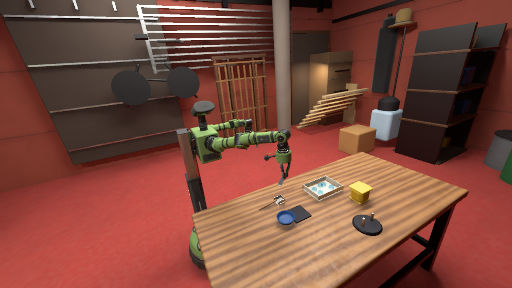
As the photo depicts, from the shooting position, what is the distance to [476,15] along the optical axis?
3052mm

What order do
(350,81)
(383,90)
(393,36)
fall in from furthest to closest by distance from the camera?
(350,81)
(383,90)
(393,36)

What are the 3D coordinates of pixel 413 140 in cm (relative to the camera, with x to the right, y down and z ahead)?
(263.9, -5.9, 323.0)

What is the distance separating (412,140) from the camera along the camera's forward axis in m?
3.244

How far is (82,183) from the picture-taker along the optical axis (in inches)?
134.49

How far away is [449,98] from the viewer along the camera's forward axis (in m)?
2.707

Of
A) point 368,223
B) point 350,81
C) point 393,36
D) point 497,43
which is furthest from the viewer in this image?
point 350,81

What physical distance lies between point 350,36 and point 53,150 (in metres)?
6.920

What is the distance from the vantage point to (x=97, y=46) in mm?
3223

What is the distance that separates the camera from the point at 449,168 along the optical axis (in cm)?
292.4

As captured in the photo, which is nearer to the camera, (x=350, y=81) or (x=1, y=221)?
(x=1, y=221)

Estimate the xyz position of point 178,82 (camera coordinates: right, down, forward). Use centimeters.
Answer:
(-140.0, -111.1, 348.4)

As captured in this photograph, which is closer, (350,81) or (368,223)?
(368,223)

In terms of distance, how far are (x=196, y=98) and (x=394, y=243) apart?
4.210 m

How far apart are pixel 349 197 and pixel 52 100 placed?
4527 millimetres

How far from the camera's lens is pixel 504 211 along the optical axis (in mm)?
2082

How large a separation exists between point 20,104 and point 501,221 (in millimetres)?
6594

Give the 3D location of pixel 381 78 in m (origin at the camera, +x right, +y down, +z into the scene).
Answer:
(2.854, -1.490, 4.385)

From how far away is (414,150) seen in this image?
3.252m

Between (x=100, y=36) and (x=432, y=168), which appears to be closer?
(x=432, y=168)

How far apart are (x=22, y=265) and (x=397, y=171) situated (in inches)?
144.26

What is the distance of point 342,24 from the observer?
5.101 meters

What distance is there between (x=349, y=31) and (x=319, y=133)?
2773mm
